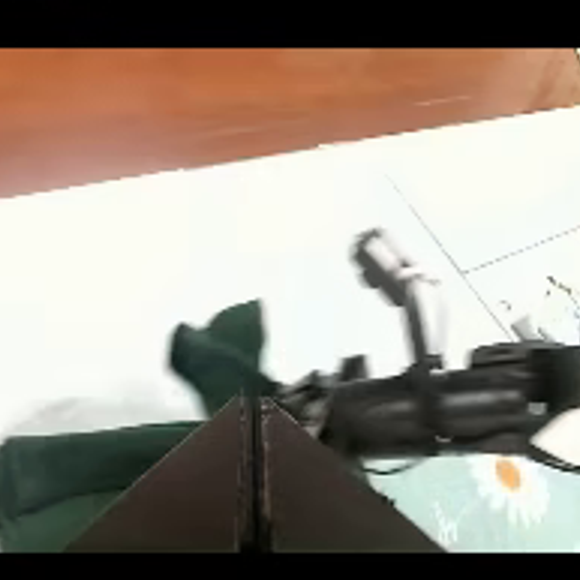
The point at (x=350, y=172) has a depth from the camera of 1044 millimetres.
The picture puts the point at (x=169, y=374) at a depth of 695 millimetres.
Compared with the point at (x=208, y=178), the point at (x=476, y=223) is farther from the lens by 250 millimetres.
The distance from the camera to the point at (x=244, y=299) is 801 millimetres.
